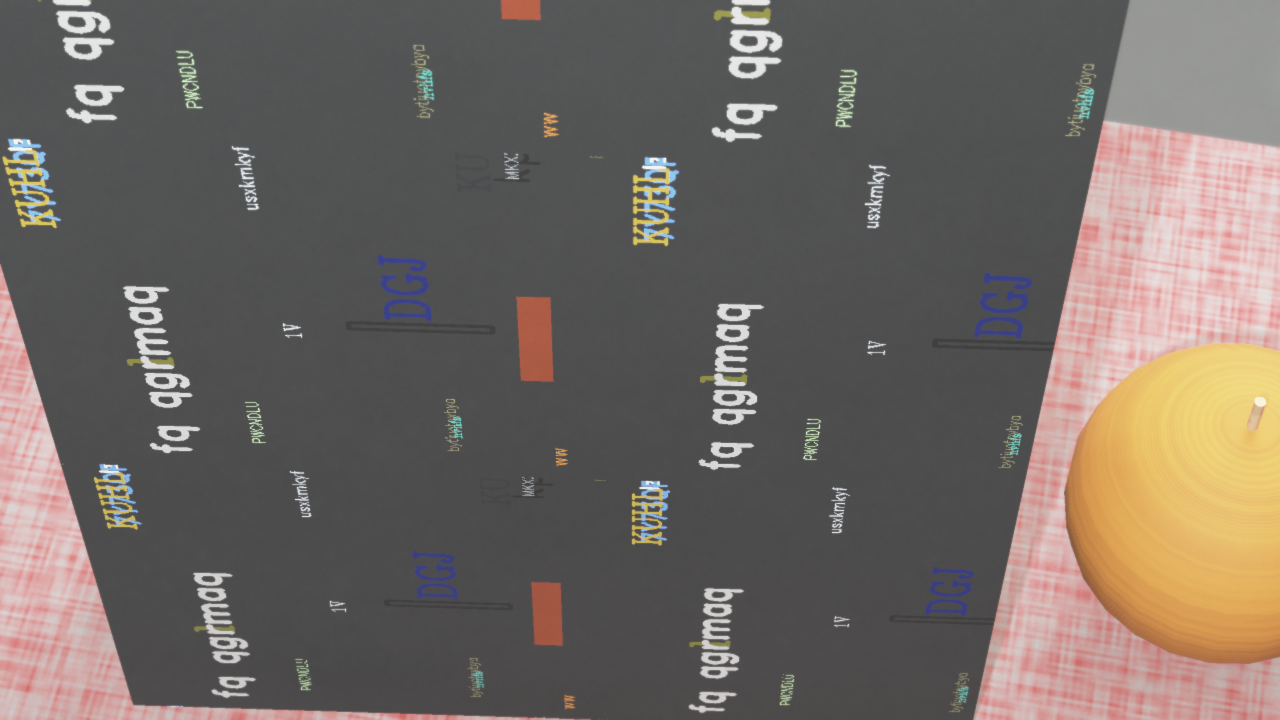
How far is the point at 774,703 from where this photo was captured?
70.7cm

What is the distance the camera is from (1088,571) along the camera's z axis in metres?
0.705

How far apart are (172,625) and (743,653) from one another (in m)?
0.127

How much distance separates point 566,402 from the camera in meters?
0.600

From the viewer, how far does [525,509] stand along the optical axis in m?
0.636

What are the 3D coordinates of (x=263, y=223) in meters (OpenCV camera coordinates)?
(-0.068, -0.024, 0.552)

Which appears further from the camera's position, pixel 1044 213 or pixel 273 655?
pixel 273 655

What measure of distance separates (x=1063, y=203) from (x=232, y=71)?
0.146 m

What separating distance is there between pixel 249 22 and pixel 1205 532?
0.272 m

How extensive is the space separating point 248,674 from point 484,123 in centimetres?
22.0

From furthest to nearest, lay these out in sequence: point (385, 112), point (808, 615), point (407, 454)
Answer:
point (808, 615) > point (407, 454) > point (385, 112)

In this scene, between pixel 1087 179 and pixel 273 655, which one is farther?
pixel 273 655

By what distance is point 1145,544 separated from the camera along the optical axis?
2.244ft

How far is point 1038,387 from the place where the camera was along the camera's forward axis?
0.590m

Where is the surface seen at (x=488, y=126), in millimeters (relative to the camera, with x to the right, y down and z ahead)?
(-26, -40, 525)

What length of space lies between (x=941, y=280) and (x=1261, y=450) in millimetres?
149

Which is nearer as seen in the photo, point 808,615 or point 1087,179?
point 1087,179

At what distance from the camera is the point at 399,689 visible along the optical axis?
2.322 ft

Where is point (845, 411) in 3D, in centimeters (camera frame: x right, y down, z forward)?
(4.0, 1.0, 59.9)

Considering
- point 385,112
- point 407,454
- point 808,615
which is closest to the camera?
point 385,112

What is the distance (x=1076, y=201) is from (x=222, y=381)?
0.171 meters

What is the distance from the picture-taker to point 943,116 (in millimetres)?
519

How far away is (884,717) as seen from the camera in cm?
71.2
